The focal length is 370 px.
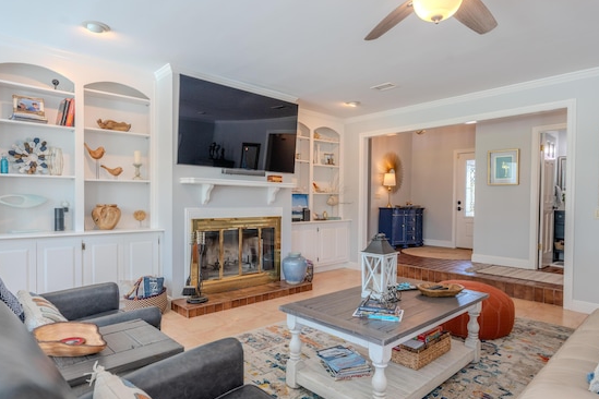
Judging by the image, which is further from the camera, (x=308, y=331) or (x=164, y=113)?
(x=164, y=113)

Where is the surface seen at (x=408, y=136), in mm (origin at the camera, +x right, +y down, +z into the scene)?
(2395, -1368, 8088)

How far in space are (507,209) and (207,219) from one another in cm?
435

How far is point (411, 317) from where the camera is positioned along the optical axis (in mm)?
2071

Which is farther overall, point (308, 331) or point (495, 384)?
point (308, 331)

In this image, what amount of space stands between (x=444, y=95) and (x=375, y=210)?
2998 millimetres

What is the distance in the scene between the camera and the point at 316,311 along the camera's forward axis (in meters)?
2.16

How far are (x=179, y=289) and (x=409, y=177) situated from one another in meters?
5.77

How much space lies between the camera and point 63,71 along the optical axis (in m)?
3.69

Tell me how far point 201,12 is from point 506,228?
503 centimetres

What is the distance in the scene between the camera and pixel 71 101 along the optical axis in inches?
147

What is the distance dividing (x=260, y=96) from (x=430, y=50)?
2065 mm

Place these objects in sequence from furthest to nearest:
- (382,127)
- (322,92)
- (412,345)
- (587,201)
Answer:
(382,127) → (322,92) → (587,201) → (412,345)

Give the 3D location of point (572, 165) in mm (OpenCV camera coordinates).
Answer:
(2910, -365, 3886)

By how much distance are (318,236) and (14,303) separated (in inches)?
173

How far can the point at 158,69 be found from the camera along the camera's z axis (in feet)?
13.3

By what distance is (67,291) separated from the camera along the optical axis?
2299 millimetres

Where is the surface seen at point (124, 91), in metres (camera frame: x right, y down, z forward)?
(-1.97, -1.22, 4.27)

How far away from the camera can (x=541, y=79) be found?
4065mm

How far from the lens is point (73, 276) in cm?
355

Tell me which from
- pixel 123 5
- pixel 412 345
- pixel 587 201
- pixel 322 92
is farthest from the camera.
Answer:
pixel 322 92

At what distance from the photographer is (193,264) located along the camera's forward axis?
4077 millimetres
